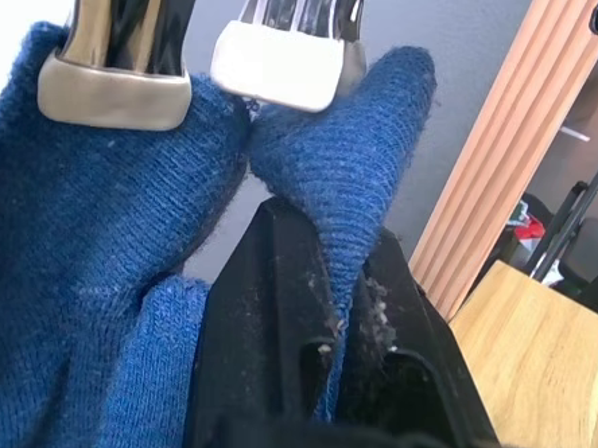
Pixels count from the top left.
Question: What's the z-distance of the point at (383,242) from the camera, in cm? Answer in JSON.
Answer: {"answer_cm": 7.9}

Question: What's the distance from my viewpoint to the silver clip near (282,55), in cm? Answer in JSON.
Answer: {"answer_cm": 8.3}

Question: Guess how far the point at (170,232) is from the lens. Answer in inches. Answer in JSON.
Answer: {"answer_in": 3.5}

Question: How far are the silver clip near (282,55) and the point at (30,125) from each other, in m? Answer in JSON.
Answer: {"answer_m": 0.040}

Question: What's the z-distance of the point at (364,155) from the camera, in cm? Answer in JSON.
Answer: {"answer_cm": 7.8}

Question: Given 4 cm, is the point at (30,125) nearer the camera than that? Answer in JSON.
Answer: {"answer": false}

